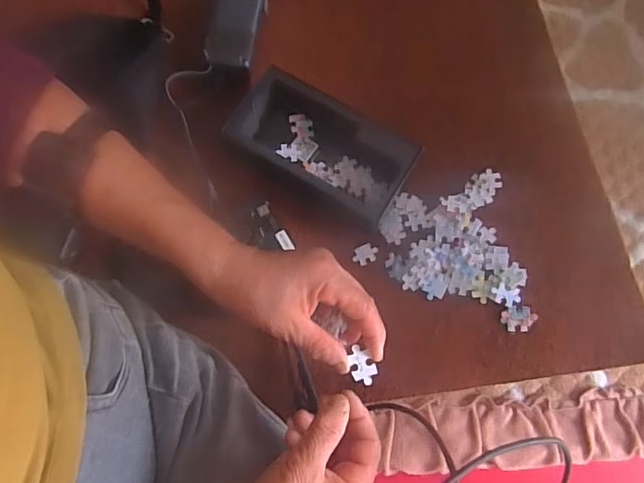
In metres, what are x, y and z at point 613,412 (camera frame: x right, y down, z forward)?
(0.267, 0.157, 0.450)

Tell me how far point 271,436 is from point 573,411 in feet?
0.896

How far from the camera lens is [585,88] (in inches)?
22.17

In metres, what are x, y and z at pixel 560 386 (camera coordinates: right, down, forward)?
(0.221, 0.135, 0.455)

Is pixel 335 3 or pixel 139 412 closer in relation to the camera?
pixel 139 412

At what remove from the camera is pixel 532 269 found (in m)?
0.469

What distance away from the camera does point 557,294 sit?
0.456 meters

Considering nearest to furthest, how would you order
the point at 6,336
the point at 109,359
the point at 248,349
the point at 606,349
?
the point at 6,336 → the point at 109,359 → the point at 606,349 → the point at 248,349

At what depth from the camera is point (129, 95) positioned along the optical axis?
49.5 centimetres

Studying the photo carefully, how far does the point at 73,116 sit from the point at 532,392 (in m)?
0.450

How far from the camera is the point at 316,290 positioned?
35.2 cm

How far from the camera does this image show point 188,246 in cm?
35.0

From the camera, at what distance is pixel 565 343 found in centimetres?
43.8

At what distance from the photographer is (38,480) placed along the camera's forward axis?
27.4 centimetres

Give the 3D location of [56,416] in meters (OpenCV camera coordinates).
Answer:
(-0.157, 0.104, 0.291)

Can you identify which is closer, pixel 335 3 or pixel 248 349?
pixel 248 349

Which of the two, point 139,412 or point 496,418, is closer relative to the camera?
point 139,412

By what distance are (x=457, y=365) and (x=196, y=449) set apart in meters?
0.238

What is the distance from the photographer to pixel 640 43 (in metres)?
0.579

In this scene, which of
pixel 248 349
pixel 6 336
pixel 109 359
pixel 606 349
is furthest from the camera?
pixel 248 349

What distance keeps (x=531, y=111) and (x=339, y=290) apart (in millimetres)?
322

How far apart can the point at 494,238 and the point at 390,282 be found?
0.111 meters

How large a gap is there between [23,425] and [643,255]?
56.1cm
